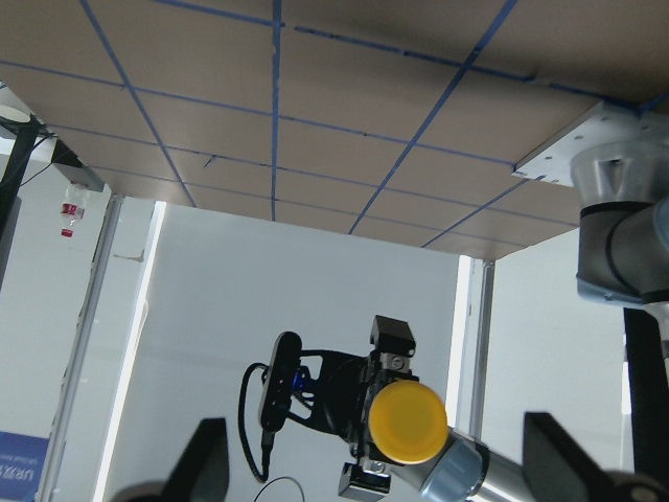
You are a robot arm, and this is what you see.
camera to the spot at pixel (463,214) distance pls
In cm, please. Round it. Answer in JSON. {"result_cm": 118}
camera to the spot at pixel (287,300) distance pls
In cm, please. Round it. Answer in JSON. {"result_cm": 261}
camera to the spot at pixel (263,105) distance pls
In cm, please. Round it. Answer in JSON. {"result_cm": 79}
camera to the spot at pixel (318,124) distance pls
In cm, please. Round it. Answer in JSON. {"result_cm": 83}
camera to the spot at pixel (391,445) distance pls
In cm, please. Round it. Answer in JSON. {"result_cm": 24}
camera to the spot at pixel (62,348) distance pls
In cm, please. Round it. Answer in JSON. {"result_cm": 240}
